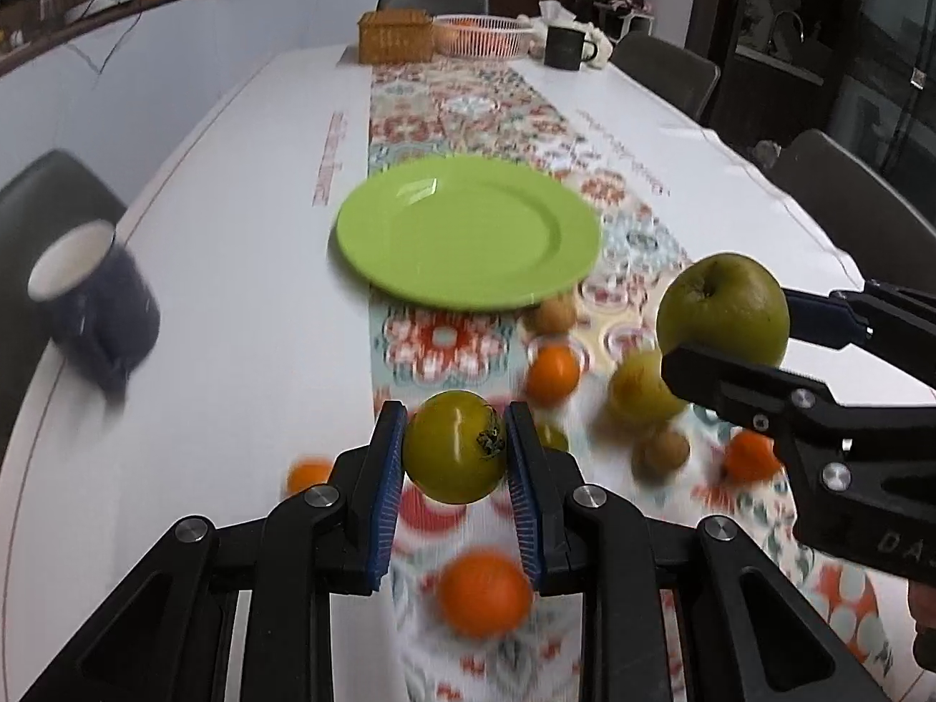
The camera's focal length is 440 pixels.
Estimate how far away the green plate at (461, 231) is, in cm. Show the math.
True size: about 21.4 cm
Edge pixels: (336, 232), (599, 232)
Size in pixels = 599 - 336 = 263 px
Depth = focal length * true size / size in pixels = 440 * 21.4 / 263 = 35.8 cm
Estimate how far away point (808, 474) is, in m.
0.07
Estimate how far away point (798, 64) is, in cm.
200.1
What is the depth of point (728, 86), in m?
1.62
